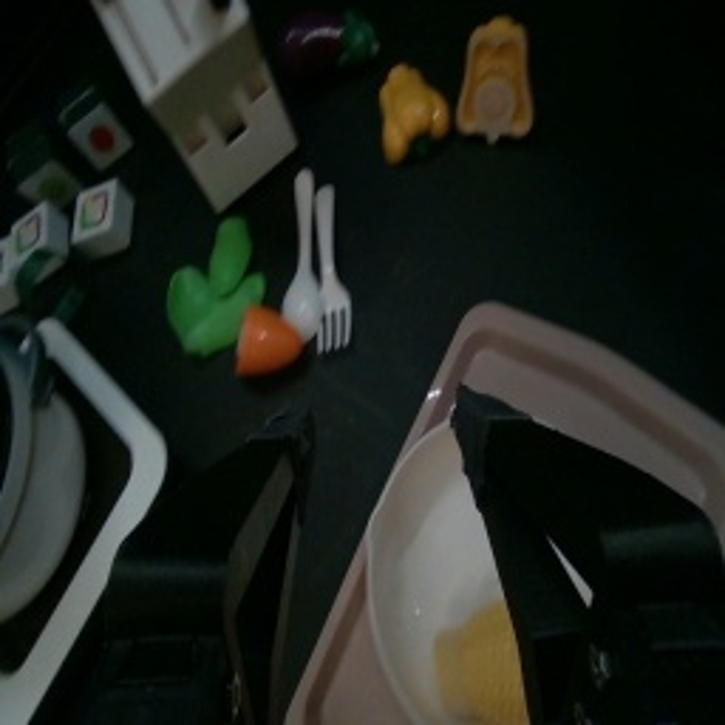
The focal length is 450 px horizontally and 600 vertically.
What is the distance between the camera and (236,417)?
0.284 meters

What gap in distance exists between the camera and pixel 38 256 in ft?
1.153

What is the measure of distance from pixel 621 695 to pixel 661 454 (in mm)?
175

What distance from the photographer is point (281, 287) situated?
307 millimetres

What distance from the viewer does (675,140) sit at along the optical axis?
266 millimetres

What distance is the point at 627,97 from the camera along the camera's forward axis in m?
0.283

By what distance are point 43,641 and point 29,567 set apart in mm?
32

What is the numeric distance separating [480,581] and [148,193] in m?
0.341

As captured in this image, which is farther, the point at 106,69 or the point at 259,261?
the point at 106,69

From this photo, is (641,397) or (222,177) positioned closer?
(641,397)

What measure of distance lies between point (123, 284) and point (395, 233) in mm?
217

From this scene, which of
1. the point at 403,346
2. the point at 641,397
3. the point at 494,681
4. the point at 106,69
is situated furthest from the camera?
the point at 106,69

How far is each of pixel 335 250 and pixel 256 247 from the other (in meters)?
0.062

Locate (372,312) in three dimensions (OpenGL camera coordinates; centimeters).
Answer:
(0.5, 2.2, -28.3)

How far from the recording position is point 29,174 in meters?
0.363

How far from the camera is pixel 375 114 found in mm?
335

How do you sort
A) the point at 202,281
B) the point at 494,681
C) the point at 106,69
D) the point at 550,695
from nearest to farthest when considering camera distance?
the point at 550,695, the point at 494,681, the point at 202,281, the point at 106,69

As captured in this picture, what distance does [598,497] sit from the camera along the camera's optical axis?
8.3 cm

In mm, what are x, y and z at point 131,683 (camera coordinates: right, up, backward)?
(-36, -38, -68)

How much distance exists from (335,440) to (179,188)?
0.727 ft

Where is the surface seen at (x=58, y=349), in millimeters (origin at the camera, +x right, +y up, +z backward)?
(-209, 5, -301)

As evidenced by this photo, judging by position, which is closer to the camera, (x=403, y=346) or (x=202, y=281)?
(x=403, y=346)

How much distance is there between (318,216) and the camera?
0.311m
